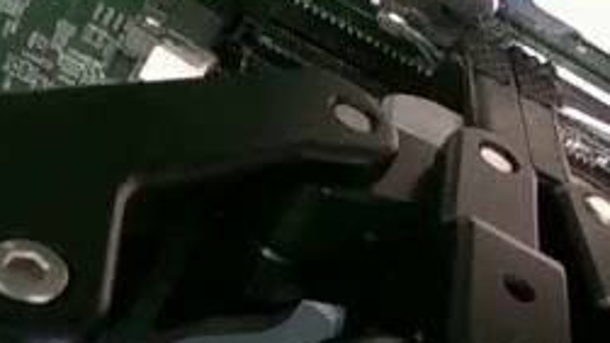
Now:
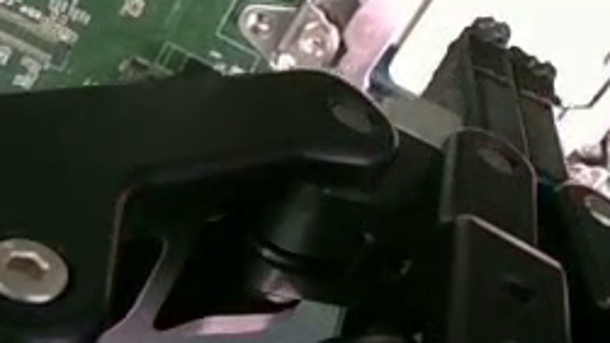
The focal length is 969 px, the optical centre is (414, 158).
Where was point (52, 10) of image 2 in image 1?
out of view
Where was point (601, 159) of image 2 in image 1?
out of view
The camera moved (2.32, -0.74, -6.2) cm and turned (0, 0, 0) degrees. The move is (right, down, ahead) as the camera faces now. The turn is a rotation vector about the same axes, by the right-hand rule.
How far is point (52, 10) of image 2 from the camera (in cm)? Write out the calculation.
Match in image 1: out of view, so can't triangulate
Depth by eye ≈ 21.3 cm
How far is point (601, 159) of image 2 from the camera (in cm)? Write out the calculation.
Match in image 1: out of view, so can't triangulate
Depth by eye ≈ 22.8 cm
